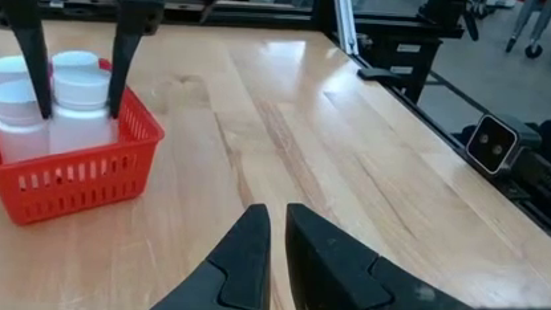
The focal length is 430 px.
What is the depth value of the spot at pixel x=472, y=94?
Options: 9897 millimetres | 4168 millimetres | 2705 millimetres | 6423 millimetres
2705 millimetres
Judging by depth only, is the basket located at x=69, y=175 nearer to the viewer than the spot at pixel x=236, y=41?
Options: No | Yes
Yes
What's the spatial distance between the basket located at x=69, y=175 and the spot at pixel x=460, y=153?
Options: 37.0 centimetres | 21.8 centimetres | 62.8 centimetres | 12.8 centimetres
37.0 centimetres
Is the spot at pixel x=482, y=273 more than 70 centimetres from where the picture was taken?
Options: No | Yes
No
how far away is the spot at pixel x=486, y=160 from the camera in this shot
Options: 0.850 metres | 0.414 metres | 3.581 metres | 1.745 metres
0.414 metres
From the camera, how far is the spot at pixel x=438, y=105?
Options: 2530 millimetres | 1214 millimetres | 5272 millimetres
2530 millimetres
